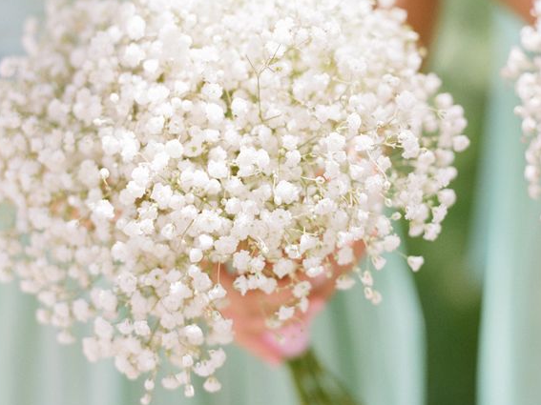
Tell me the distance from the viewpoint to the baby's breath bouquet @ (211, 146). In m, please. approx. 0.832 meters
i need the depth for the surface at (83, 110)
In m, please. approx. 0.848 meters
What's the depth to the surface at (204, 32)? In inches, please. approx. 33.8 inches
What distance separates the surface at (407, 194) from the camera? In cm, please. approx. 83.9 centimeters
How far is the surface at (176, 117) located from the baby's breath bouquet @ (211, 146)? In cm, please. approx. 2.3 centimeters
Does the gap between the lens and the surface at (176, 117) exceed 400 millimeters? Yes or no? yes
